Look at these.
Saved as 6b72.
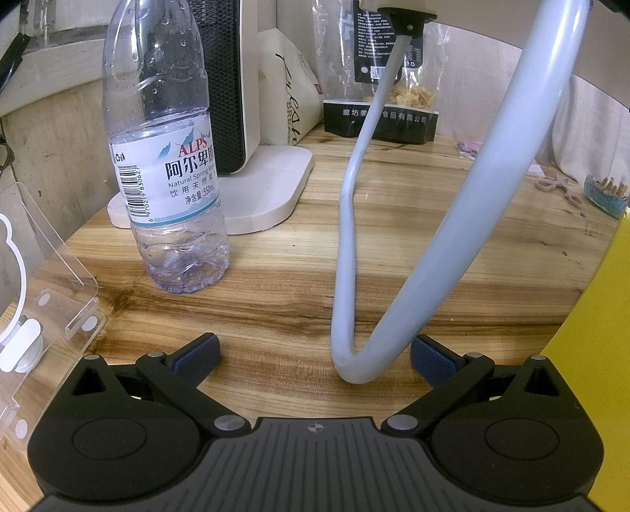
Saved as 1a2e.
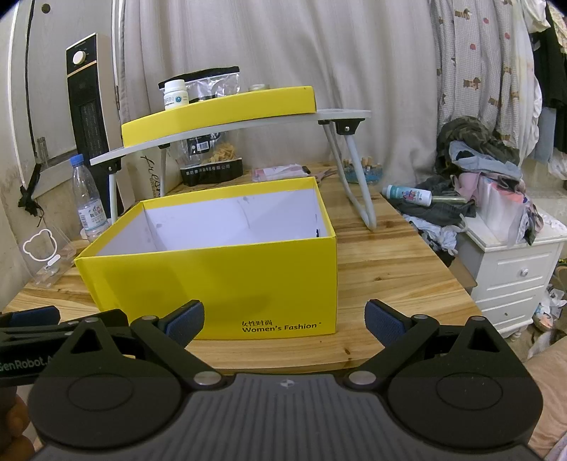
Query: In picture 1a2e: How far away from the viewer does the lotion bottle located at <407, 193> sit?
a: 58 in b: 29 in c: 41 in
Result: b: 29 in
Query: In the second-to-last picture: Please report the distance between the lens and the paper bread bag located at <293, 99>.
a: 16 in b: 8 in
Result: a: 16 in
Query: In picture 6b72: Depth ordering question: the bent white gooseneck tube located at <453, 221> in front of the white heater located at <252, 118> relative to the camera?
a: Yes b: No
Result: a: Yes
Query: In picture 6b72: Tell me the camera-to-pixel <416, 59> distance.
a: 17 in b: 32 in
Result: a: 17 in
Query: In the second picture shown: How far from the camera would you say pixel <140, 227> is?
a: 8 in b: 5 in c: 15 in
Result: c: 15 in
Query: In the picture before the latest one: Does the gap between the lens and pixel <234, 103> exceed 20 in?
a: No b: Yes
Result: a: No
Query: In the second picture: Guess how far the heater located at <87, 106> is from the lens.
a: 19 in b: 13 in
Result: a: 19 in
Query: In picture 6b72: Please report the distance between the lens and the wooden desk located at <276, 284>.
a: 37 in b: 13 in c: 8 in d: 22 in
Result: c: 8 in
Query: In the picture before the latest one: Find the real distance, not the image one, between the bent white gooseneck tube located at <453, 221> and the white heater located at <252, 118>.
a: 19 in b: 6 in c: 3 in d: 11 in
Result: d: 11 in
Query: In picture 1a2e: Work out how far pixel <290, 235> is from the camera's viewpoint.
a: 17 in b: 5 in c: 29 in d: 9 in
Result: a: 17 in
